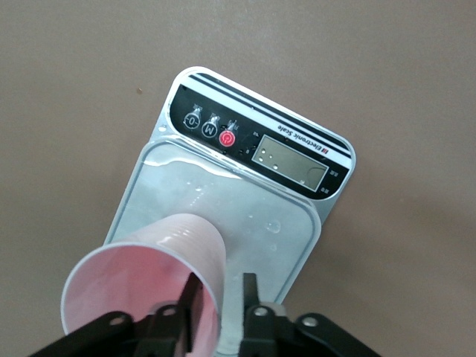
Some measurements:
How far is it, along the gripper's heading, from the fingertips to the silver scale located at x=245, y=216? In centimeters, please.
4.9 centimeters along the approach axis.

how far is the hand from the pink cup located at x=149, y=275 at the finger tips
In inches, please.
The gap is 2.8 inches.

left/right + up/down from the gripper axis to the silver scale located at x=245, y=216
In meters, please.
Shift 0.014 meters to the right and 0.032 meters up.

